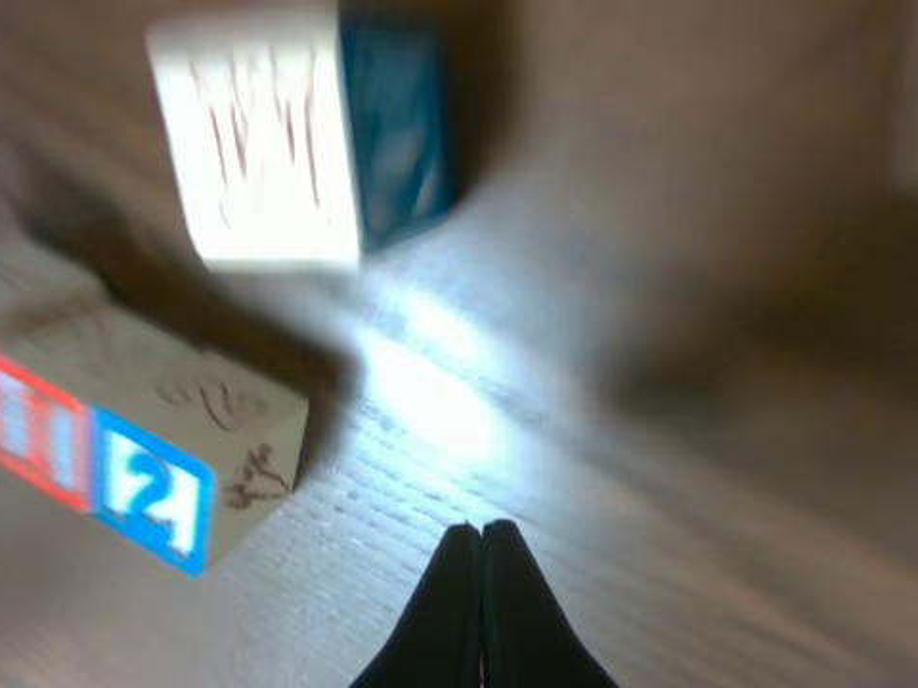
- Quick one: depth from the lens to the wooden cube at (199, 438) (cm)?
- approx. 11.8 cm
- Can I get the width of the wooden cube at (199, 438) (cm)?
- approx. 4.1 cm
